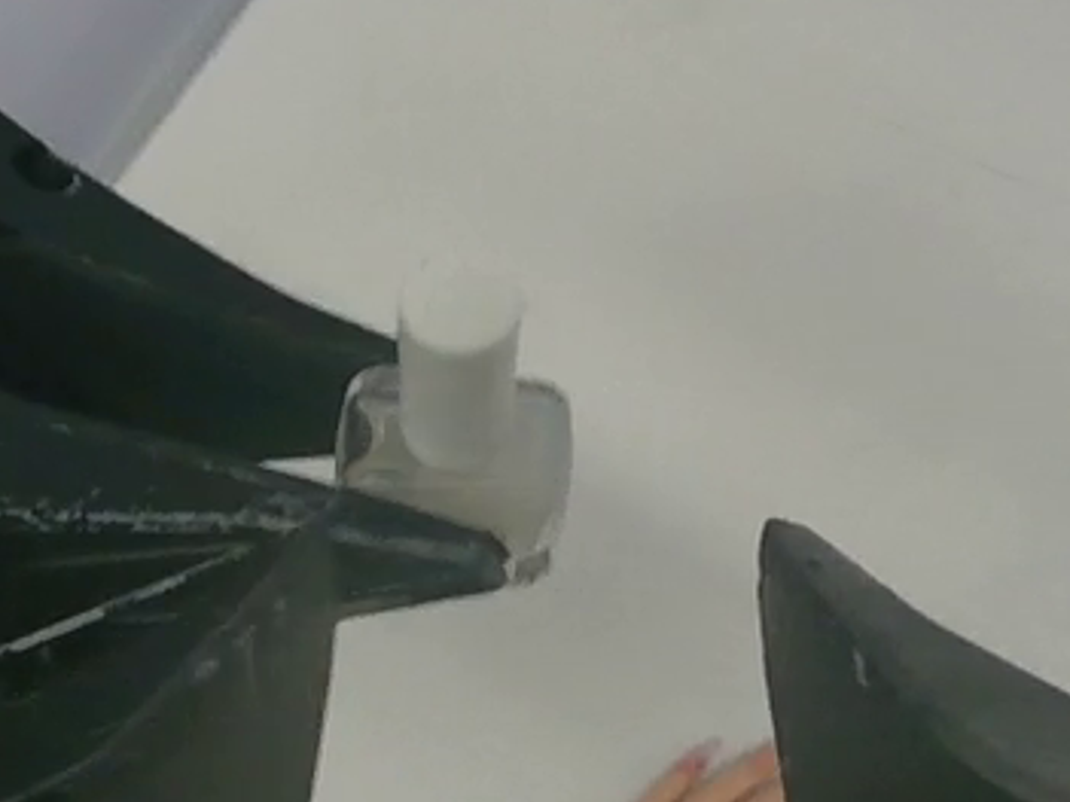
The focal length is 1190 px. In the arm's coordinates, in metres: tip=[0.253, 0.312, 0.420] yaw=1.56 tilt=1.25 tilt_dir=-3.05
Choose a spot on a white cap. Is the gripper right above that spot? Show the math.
White cap: pixel (455, 309)
Going straight down, the gripper lands at: (823, 759)
Gap right in the image ≈ -0.009 m
Gap up in the image ≈ 0.029 m
Image right, in the arm's axes = (cos(yaw), sin(yaw)) = (cos(1.56), sin(1.56)) = (0.011, 1.000)
Image up, in the arm's axes = (-sin(yaw), cos(yaw)) = (-1.000, 0.011)
Move = gap right * image right + gap up * image up = -0.009 * (0.011, 1.000) + 0.029 * (-1.000, 0.011) = (-0.029, -0.009) m
Target = tip + move = (0.253, 0.312) + (-0.029, -0.009) = (0.224, 0.303) m
Distance to move = sqrt((-0.029)^2 + (-0.009)^2) = 0.030 m
Lined up (within 0.02 m)? 0.030 >= 0.02, so no
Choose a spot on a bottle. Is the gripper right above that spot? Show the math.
Bottle: pixel (449, 437)
Going straight down, the gripper lands at: (823, 759)
Gap right in the image ≈ -0.016 m
Gap up in the image ≈ 0.018 m
Image right, in the arm's axes = (cos(yaw), sin(yaw)) = (cos(1.56), sin(1.56)) = (0.011, 1.000)
Image up, in the arm's axes = (-sin(yaw), cos(yaw)) = (-1.000, 0.011)
Move = gap right * image right + gap up * image up = -0.016 * (0.011, 1.000) + 0.018 * (-1.000, 0.011) = (-0.018, -0.016) m
Target = tip + move = (0.253, 0.312) + (-0.018, -0.016) = (0.235, 0.296) m
Distance to move = sqrt((-0.018)^2 + (-0.016)^2) = 0.024 m
Lined up (within 0.02 m)? 0.024 >= 0.02, so no
